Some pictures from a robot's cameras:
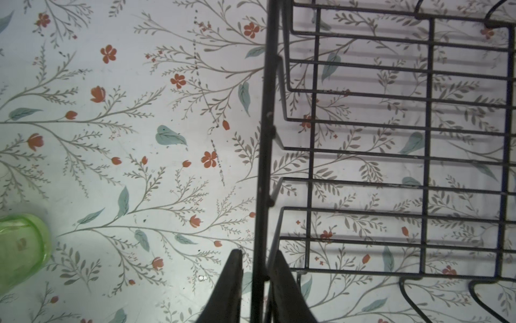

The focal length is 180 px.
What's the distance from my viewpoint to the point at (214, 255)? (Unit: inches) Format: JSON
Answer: {"estimate_in": 7}
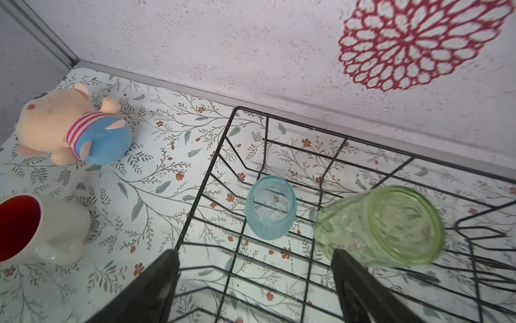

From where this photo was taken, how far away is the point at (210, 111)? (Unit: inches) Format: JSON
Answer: {"estimate_in": 16}
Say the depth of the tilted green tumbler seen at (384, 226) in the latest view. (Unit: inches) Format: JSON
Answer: {"estimate_in": 6}
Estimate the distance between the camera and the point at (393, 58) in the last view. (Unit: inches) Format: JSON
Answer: {"estimate_in": 10}
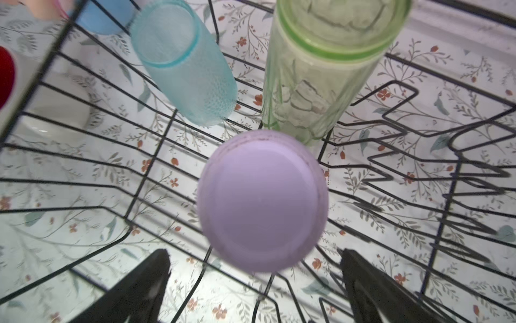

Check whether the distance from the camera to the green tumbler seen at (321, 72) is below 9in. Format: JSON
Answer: {"estimate": true}
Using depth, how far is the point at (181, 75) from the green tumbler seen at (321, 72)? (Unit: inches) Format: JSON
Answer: {"estimate_in": 4}
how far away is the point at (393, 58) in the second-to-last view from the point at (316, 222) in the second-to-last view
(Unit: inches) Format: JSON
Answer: {"estimate_in": 10}
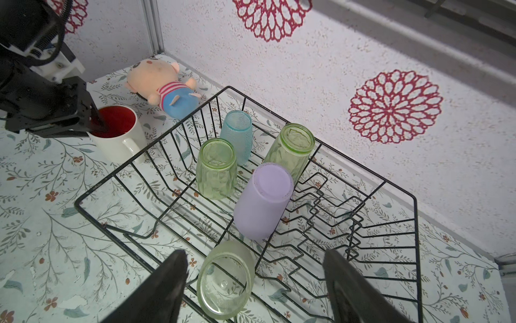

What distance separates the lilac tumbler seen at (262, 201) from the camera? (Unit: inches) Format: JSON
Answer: {"estimate_in": 9}
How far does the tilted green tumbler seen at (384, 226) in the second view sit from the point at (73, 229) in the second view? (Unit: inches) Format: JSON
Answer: {"estimate_in": 16}
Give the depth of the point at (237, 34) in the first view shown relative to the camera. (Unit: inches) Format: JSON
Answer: {"estimate_in": 7}
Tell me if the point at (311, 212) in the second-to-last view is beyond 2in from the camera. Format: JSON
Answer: {"estimate": true}
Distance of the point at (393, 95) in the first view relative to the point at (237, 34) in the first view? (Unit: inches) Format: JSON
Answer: {"estimate_in": 7}
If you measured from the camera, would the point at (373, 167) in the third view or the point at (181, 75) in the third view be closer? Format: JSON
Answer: {"estimate": "point at (181, 75) in the third view"}
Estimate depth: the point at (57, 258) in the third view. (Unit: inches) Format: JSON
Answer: {"estimate_in": 9}
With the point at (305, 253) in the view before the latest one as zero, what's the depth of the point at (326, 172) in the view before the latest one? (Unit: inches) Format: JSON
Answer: {"estimate_in": 6}
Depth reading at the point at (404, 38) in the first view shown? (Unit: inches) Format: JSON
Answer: {"estimate_in": 8}
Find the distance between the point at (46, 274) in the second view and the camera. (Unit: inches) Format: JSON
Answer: {"estimate_in": 11}
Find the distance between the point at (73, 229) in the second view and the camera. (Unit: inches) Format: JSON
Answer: {"estimate_in": 11}
